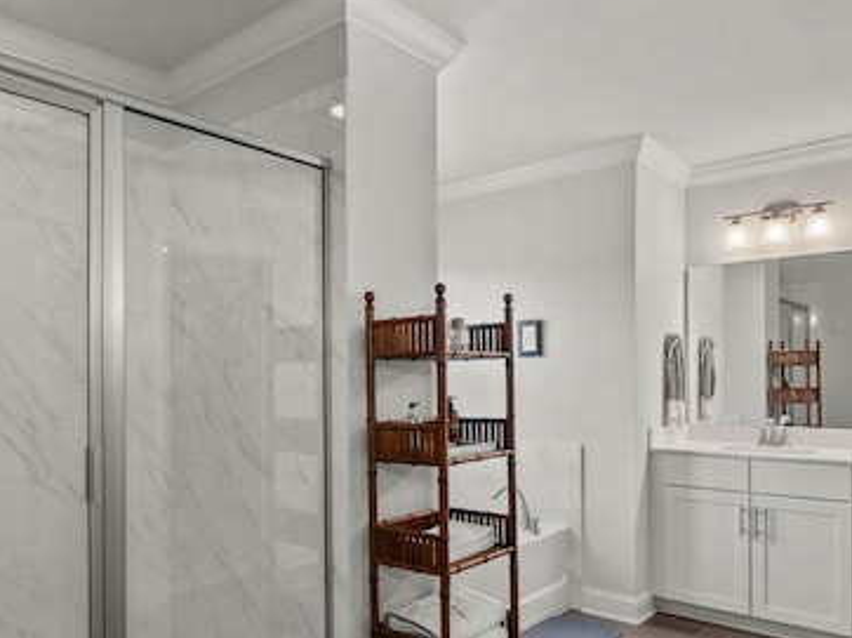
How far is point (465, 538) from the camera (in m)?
2.423
